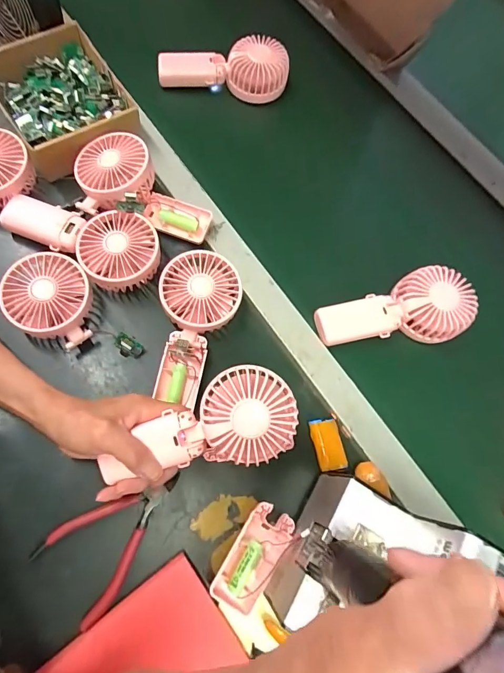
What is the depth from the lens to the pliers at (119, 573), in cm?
35.7
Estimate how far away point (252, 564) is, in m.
0.350
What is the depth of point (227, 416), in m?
0.322
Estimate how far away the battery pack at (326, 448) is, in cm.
39.3
